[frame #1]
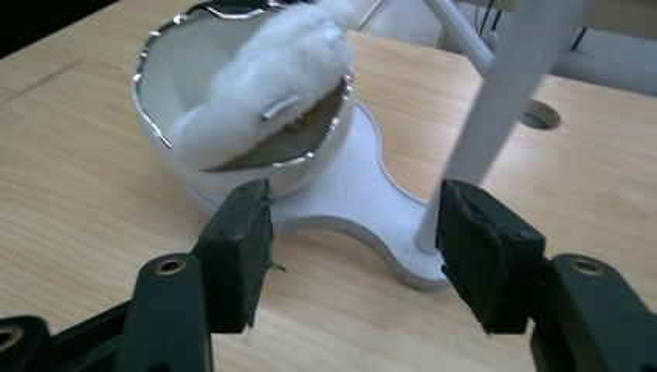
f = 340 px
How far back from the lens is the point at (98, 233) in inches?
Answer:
9.2
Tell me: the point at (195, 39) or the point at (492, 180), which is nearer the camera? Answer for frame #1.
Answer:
point at (195, 39)
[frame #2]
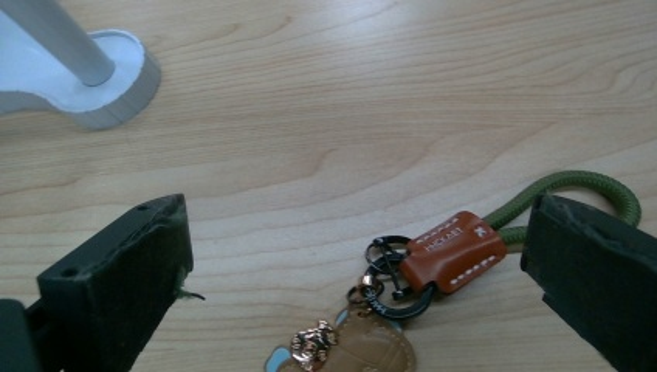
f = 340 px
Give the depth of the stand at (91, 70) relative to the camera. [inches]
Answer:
7.0
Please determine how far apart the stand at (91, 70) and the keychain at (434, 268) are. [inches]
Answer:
7.7
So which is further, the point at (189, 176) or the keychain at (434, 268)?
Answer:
point at (189, 176)
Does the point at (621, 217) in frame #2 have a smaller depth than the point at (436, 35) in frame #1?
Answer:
yes
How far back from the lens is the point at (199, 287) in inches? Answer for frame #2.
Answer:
5.8
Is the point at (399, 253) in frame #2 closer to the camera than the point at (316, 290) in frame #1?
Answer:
yes
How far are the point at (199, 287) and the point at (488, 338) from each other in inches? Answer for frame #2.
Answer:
4.8
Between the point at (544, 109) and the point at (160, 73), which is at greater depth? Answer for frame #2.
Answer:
point at (160, 73)
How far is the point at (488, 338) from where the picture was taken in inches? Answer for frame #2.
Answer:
5.1
